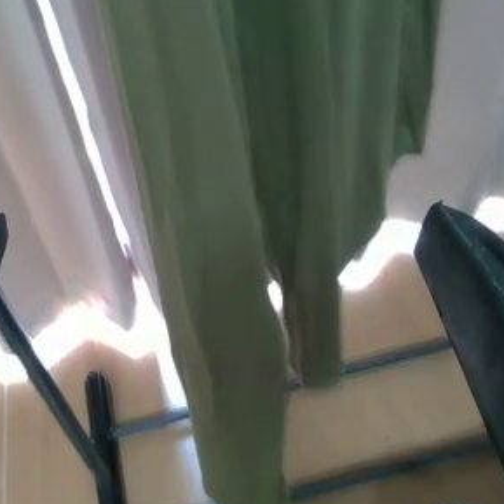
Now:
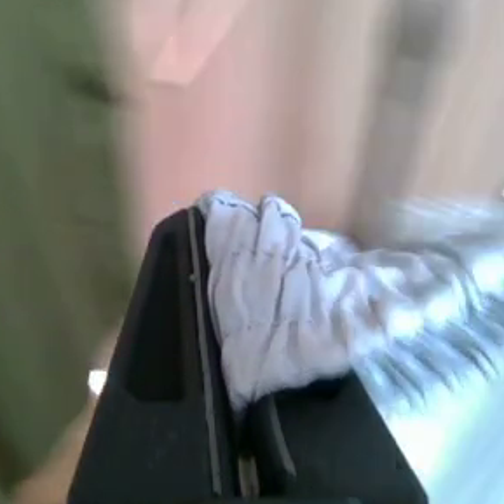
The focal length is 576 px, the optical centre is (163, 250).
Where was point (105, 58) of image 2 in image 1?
out of view
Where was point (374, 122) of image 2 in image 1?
out of view
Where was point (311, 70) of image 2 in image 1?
out of view
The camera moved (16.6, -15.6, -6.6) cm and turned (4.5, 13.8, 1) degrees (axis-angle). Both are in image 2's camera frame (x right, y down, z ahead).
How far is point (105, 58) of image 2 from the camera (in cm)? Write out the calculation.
Match in image 1: out of view, so can't triangulate
Depth by eye ≈ 50.8 cm
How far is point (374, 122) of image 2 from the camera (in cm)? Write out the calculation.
Match in image 1: out of view, so can't triangulate
Depth by eye ≈ 91.4 cm
